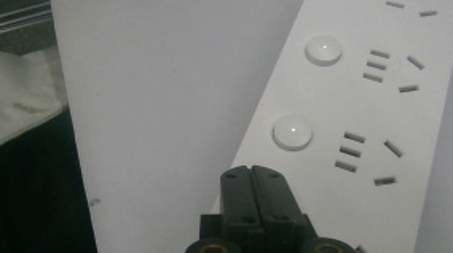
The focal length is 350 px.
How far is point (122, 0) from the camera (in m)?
0.213
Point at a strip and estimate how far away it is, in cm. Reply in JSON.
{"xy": [353, 102], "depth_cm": 13.8}
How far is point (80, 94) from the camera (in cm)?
18.7
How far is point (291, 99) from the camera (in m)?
0.140
